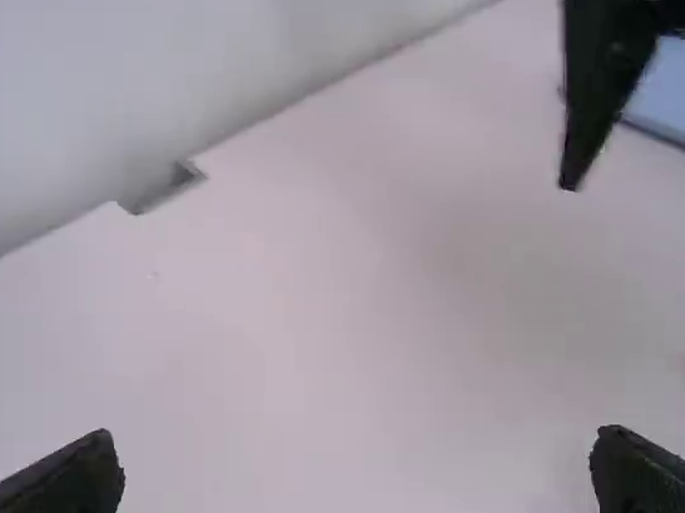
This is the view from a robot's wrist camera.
1. Depth order question: does pixel (8,406) come after pixel (65,169) going away from the camera?
No.
2. What's the distance from my viewpoint to pixel (313,388)? Reply in plain English.
It's 269 mm away.
3. How far does the camera sit from pixel (489,258)? Reply in plain English.
Around 341 mm.
4. How much distance separates the camera from pixel (281,295)? Reply in plain English.
Pixel (281,295) sits about 313 mm away.
